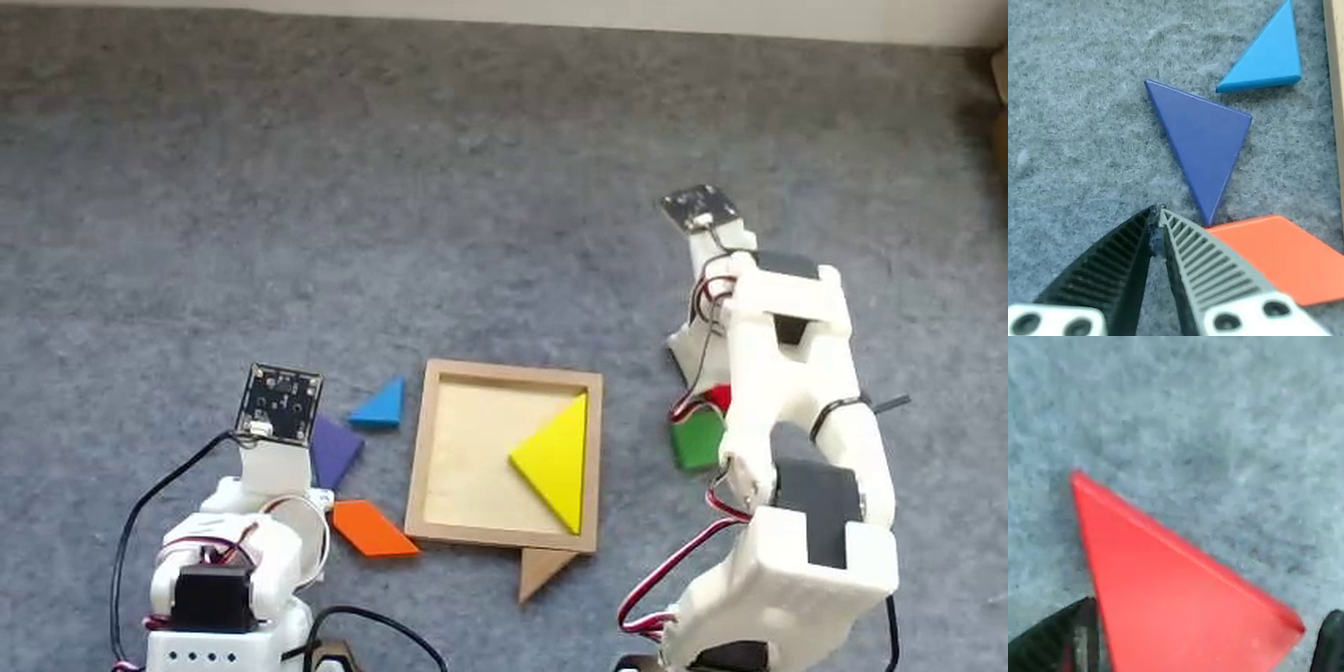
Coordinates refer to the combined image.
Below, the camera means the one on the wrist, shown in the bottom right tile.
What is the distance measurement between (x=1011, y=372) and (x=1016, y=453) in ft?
0.06

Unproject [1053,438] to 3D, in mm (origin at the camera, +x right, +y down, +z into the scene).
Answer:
(-28, -15, 112)

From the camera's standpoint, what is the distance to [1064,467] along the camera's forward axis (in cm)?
11.5

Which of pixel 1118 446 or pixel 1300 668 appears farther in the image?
pixel 1300 668

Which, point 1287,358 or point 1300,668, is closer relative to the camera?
point 1287,358

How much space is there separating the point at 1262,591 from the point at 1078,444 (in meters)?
0.06

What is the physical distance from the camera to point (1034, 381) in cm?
10.8

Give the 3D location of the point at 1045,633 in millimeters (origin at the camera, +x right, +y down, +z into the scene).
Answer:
(-27, 27, 103)

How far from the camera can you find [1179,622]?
118mm

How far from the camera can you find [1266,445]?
4.67 inches

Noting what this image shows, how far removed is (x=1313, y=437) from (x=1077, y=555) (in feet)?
0.20

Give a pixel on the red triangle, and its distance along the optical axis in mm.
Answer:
[1173,607], 117 mm

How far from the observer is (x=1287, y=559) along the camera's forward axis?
0.420 ft

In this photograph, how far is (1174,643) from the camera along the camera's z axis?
11.9cm

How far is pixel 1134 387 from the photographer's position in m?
0.11

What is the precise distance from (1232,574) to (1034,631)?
4.7cm

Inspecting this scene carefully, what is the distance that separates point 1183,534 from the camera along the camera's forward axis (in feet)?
0.40
